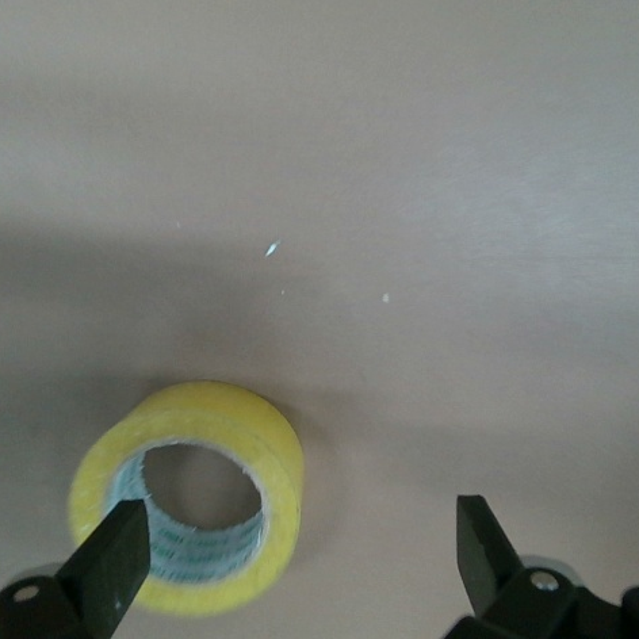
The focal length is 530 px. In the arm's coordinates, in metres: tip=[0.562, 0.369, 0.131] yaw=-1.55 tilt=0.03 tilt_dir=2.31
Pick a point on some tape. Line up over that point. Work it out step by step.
Tape: at (206, 571)
Going straight down, the gripper lands at: (320, 394)
Error right in the picture: about -0.058 m
Error up in the picture: about -0.082 m
Picture right, in the arm's axes = (cos(yaw), sin(yaw)) = (cos(-1.55), sin(-1.55)) = (0.021, -1.000)
Picture up, in the arm's axes = (-sin(yaw), cos(yaw)) = (1.000, 0.021)
Move = error right * picture right + error up * picture up = -0.058 * (0.021, -1.000) + (-0.082) * (1.000, 0.021) = (-0.083, 0.056) m
Goal = tip + move = (0.562, 0.369) + (-0.083, 0.056) = (0.479, 0.425) m
Length of the move = sqrt((-0.083)^2 + 0.056^2) = 0.100 m
Lined up already (within 0.02 m)? 0.100 >= 0.02, so no
